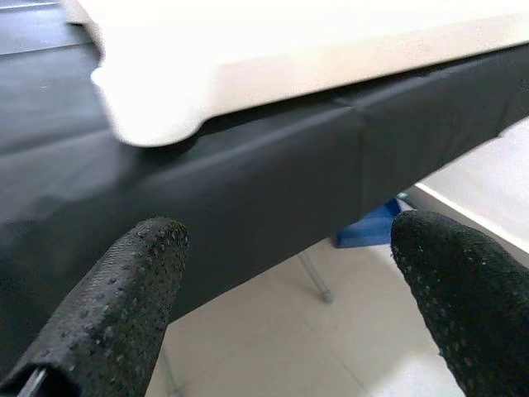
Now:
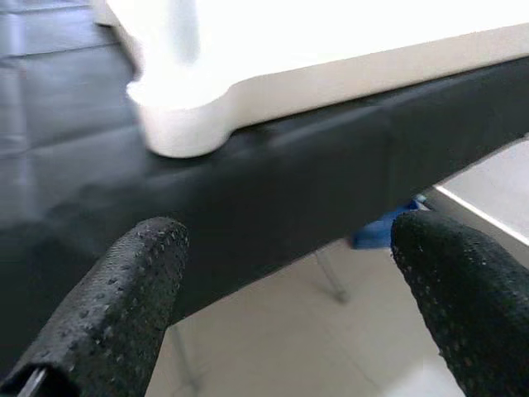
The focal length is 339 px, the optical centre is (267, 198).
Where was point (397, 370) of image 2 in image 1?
[383, 368]
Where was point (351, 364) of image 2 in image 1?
[338, 364]
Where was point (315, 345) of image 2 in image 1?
[301, 346]
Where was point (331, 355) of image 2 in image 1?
[318, 356]
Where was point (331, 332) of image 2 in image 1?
[317, 333]
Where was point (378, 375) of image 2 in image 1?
[365, 373]
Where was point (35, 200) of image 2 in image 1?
out of view
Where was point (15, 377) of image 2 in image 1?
on the gripper
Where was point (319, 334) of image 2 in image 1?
[305, 335]
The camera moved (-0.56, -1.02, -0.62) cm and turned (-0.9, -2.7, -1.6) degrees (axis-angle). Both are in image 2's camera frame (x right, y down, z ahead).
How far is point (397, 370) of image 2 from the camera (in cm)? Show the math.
Same point in image 1: (383, 368)
Lens distortion: small
Without the rotation = (383, 368) rotated by (0.9, 2.7, 1.6) degrees = (395, 368)
Shift in x = 395 - 397 = -2 px, too small to triangulate
Depth by eye: about 80.9 cm
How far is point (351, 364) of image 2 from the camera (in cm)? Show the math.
Same point in image 1: (338, 364)
Lens distortion: small
Without the rotation = (338, 364) rotated by (0.9, 2.7, 1.6) degrees = (350, 361)
Shift in y = 361 - 364 = -3 px, too small to triangulate
Depth by eye: about 81.5 cm
